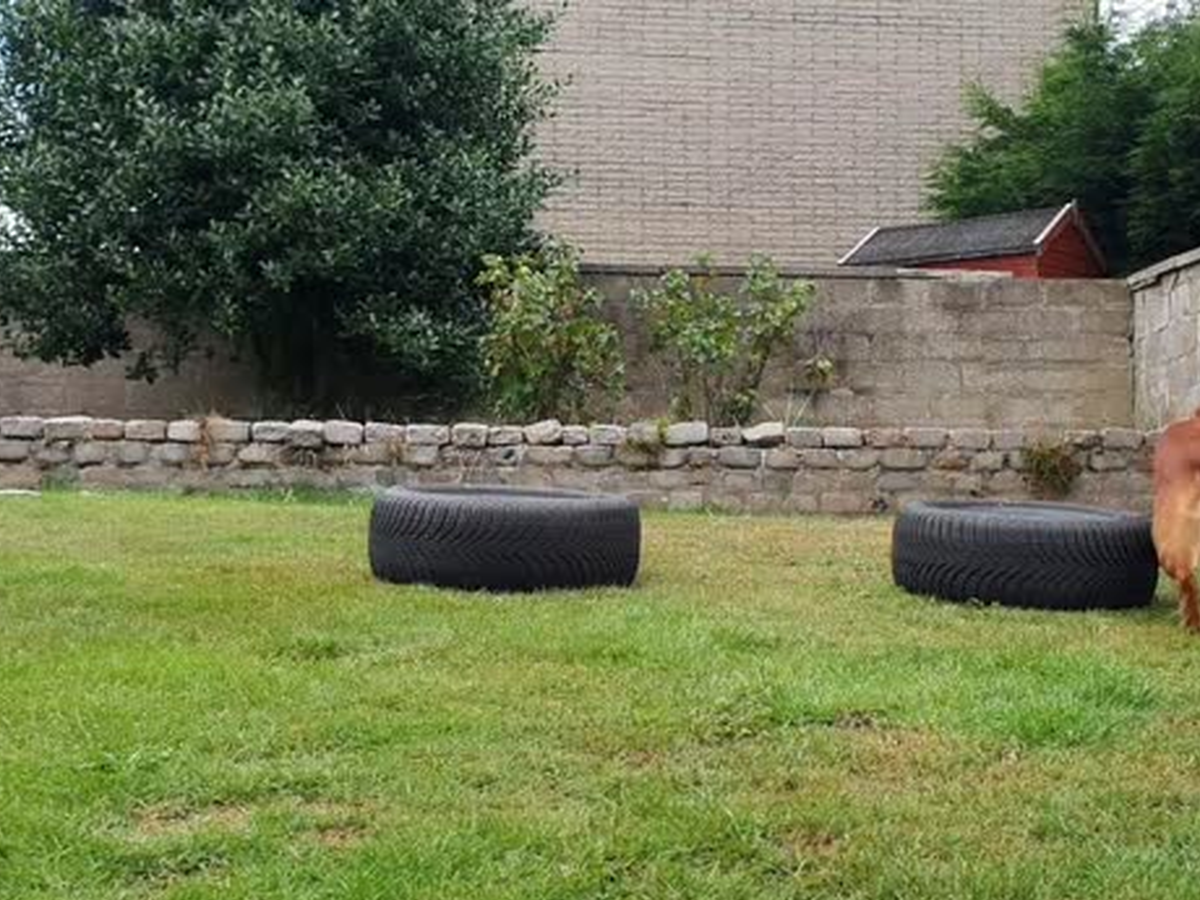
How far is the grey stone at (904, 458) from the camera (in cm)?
1018.8
